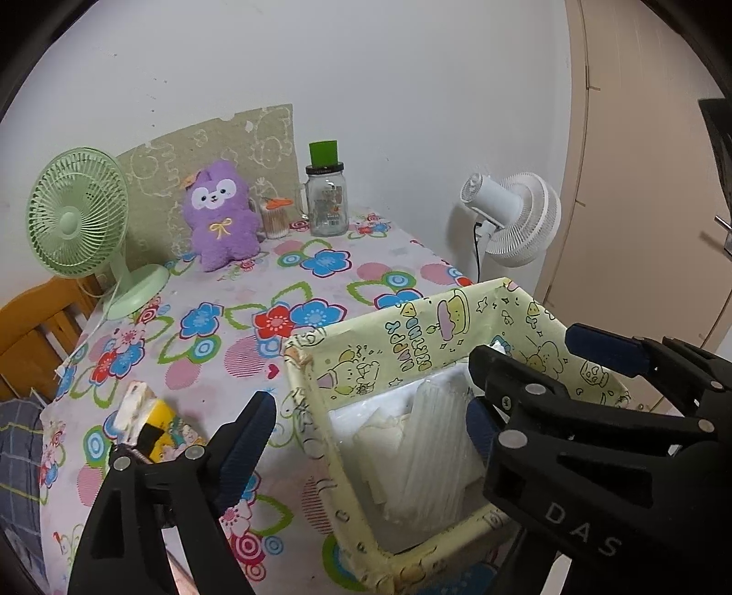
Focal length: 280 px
What distance separates the green lid at <323, 154> from the camera in centimeters?
around 43.8 cm
Do you think the yellow tissue pack at <154, 426> or the small toothpick jar at <274, 219> is closer to the camera?
the yellow tissue pack
What's the z-distance of the flowered table at <320, 274> from the camera in centimeters?
around 42.4 cm
